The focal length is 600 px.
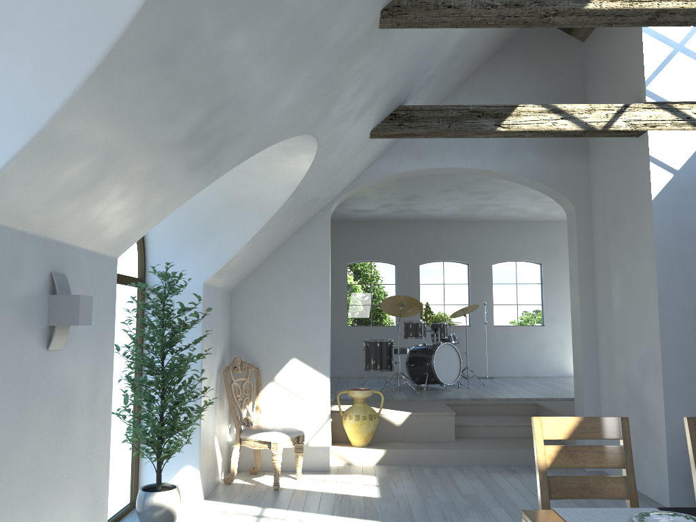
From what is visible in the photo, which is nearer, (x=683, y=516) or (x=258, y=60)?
(x=683, y=516)

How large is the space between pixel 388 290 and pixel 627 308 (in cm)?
628

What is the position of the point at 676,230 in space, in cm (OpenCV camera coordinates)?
(273, -26, 501)

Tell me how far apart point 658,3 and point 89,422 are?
3576mm

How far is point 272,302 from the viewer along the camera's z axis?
246 inches

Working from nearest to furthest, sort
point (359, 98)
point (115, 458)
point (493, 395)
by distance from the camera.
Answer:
point (359, 98) < point (115, 458) < point (493, 395)

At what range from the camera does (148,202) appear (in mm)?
2951

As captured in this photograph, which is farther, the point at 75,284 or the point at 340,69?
the point at 340,69

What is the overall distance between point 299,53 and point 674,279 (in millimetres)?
3775

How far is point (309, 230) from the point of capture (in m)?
6.33

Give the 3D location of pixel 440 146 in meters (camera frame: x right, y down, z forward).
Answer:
(0.98, -1.22, 6.41)

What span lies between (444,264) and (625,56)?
638cm

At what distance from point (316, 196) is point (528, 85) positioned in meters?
2.71

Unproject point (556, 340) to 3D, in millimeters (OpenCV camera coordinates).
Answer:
(3898, 1481, 11277)

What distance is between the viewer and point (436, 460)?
20.7 ft

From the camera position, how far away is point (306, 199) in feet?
17.8

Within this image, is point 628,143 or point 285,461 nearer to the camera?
point 628,143

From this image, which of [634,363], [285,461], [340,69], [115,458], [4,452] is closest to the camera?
[4,452]

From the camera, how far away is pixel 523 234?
11498 mm

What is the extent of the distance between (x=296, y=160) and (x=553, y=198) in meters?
3.32

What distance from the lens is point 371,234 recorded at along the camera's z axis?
11.5m

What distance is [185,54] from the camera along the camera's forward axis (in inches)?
84.9

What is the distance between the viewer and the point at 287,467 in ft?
19.9
